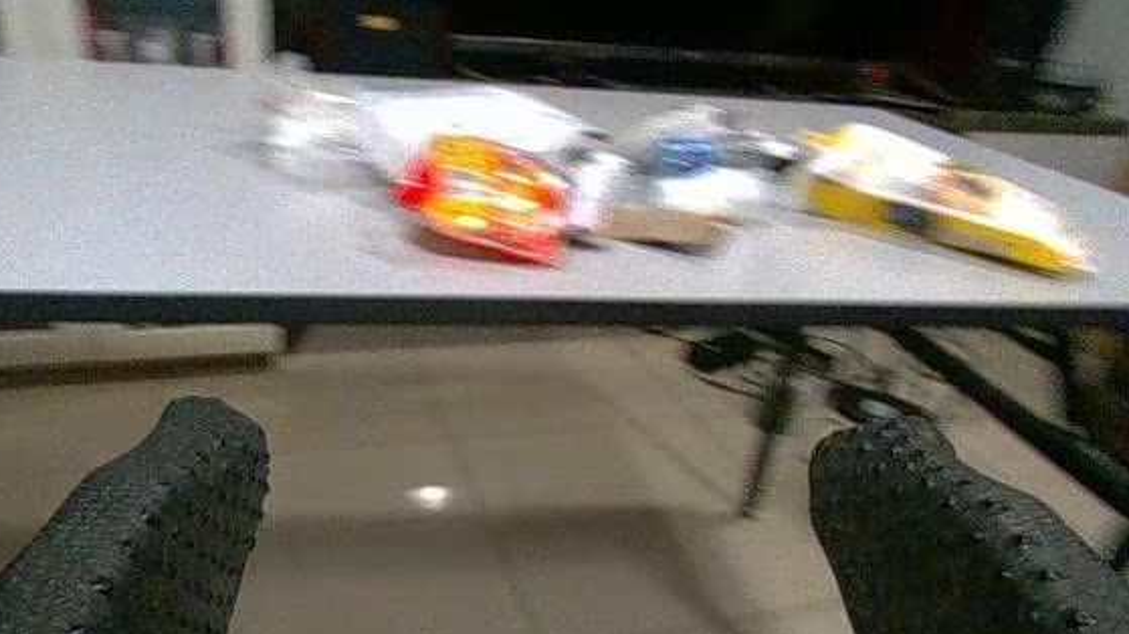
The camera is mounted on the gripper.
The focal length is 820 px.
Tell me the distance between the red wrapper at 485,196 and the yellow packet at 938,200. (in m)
About 0.344m apart.

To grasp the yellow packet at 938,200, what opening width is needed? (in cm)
roughly 6.0cm

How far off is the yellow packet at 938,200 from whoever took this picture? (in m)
Somewhere near 0.595m.

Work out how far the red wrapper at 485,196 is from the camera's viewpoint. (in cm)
50.0cm.

